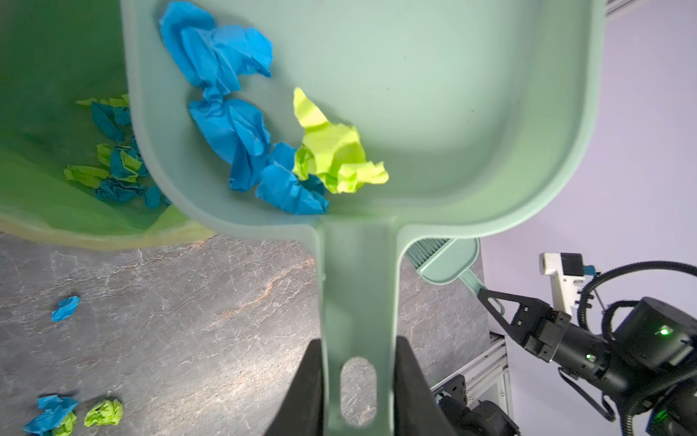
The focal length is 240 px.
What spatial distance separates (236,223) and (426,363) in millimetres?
595

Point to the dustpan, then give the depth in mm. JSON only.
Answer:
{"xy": [452, 113], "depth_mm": 99}

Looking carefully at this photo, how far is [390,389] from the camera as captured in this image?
0.254 feet

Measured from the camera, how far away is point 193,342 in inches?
12.56

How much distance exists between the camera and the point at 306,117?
0.325 feet

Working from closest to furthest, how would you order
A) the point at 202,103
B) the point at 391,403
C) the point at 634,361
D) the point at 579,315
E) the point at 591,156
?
the point at 391,403, the point at 202,103, the point at 634,361, the point at 579,315, the point at 591,156

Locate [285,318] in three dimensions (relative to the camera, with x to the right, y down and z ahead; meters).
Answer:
(-0.105, 0.153, 0.386)

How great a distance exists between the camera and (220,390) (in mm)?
331

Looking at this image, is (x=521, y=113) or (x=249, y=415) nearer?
(x=521, y=113)

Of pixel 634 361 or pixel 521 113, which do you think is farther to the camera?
pixel 634 361

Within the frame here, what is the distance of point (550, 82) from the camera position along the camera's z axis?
0.082 m

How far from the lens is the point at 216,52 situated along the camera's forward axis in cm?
9.6

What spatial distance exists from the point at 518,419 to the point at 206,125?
103.5 cm

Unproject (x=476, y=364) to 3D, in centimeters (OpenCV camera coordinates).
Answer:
(32.6, 37.2, 64.9)

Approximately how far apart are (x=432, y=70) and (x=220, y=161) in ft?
0.313

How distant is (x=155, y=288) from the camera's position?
0.991ft

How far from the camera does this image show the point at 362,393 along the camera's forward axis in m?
0.450

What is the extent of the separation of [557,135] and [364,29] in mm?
77
